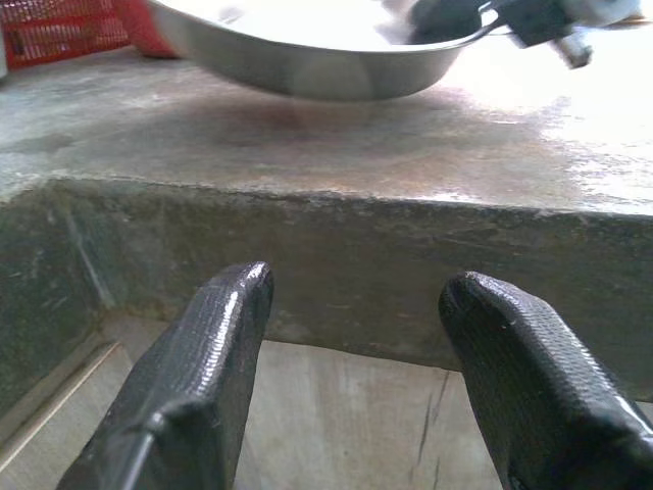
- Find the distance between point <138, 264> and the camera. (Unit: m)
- about 0.184 metres
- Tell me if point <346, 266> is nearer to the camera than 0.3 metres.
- yes
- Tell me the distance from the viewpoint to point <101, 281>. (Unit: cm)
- about 19.6 centimetres
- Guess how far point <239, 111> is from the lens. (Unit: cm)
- about 24.0 centimetres
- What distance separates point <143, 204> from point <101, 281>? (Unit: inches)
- about 2.3 inches
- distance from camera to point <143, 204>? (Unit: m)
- about 0.164 metres
